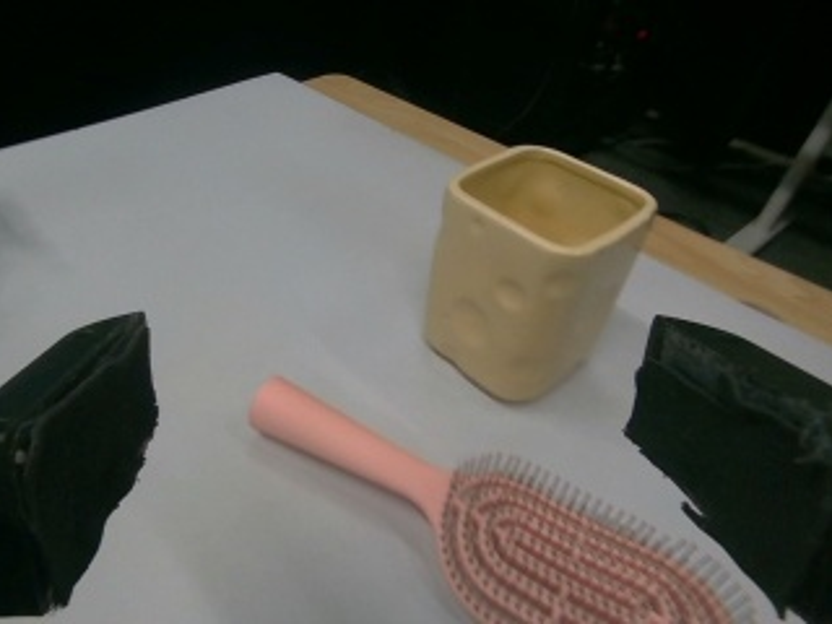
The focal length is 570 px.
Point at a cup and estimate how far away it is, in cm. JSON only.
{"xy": [536, 269], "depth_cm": 25.6}
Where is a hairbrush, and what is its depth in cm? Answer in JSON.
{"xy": [487, 508], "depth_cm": 25.4}
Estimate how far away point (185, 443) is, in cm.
29.9
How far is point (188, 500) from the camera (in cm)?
27.5
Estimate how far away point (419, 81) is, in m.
1.73
